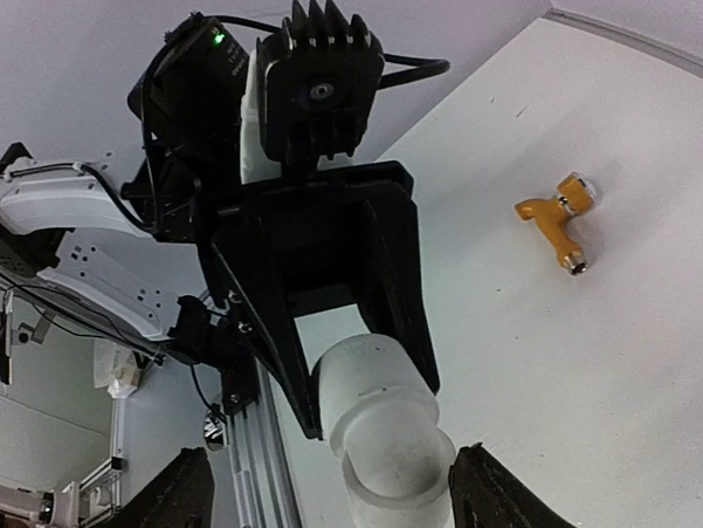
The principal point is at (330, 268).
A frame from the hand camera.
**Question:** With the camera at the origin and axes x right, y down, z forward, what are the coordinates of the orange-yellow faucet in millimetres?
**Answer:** [240, -69, 343]

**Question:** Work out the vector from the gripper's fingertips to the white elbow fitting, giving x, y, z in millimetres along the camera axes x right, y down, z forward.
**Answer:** [12, -12, 15]

